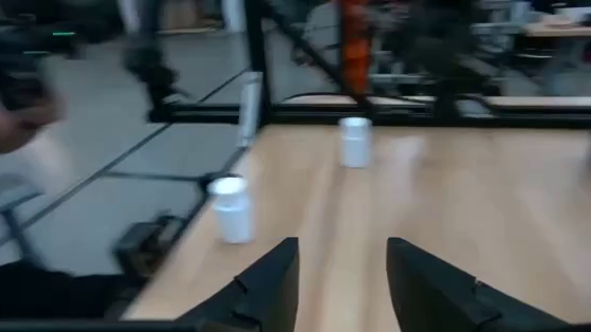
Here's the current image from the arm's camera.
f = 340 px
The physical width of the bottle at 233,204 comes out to 1.6 inches.
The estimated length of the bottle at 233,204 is 3.1 inches.
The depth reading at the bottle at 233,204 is 14.8 inches.
